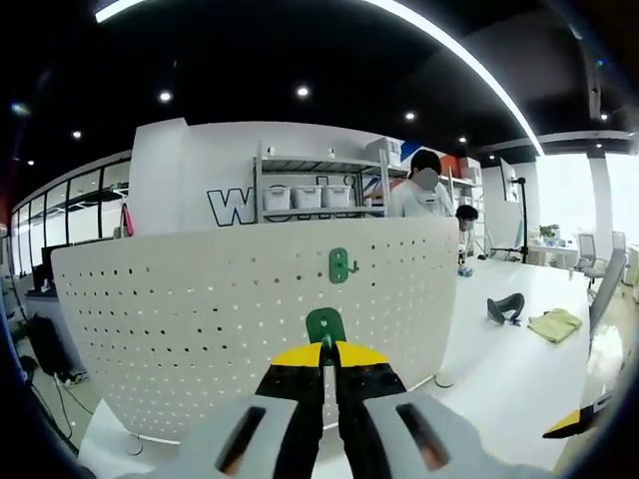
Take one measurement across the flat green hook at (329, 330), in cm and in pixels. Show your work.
Real size ≈ 2.5 cm
Edge pixels: (307, 335), (344, 327)
Size in pixels = sqrt((344 - 307)^2 + (335 - 327)^2) = 38 px
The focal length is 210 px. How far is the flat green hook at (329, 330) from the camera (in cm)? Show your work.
Distance from the camera = focal length * real size / size in pixels = 210 * 2.5 / 38 = 13.8 cm
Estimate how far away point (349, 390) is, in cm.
6.2
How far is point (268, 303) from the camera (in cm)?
23.1
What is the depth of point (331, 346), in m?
0.120
